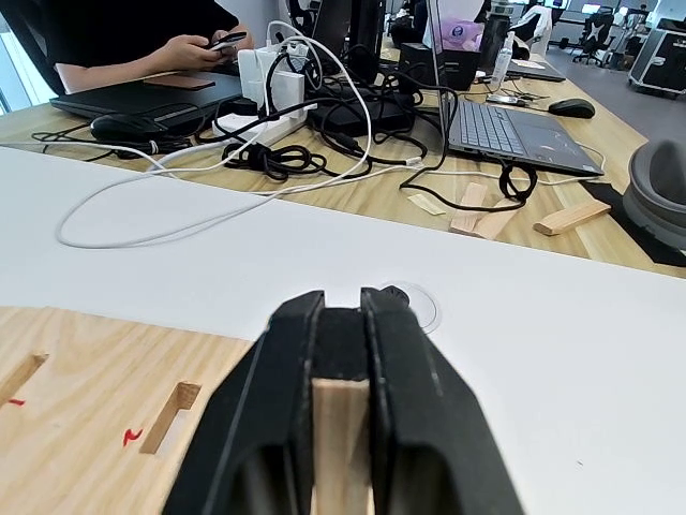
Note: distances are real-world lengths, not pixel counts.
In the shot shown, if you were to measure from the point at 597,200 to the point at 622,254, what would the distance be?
13.8 centimetres

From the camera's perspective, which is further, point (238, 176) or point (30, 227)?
point (238, 176)

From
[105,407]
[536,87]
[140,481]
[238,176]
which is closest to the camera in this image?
[140,481]

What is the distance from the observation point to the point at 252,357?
6.8cm

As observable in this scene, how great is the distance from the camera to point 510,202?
0.409 m

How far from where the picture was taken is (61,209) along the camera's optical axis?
0.322m

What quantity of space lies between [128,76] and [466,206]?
2.860ft

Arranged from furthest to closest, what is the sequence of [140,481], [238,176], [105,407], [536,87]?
[536,87] > [238,176] > [105,407] > [140,481]

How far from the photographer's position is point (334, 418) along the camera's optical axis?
0.066 meters

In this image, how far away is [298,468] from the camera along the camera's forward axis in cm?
5.6

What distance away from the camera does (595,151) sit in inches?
23.98

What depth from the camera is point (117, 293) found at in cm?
24.5

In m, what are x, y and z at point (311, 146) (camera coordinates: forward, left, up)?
(0.523, 0.050, 0.209)

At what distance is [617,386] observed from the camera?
0.706 feet

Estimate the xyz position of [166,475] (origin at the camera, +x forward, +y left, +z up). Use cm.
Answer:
(13.8, 7.5, -8.5)

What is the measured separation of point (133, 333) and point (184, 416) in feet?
0.204

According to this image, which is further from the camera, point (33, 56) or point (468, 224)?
point (33, 56)

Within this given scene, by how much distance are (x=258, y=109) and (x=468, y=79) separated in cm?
71.1

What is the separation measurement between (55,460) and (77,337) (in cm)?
7.1

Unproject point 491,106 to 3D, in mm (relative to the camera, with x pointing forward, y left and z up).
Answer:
(761, -348, 396)

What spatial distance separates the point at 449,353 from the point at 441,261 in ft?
0.346

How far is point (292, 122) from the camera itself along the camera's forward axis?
54.6cm

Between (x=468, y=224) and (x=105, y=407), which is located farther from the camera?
(x=468, y=224)
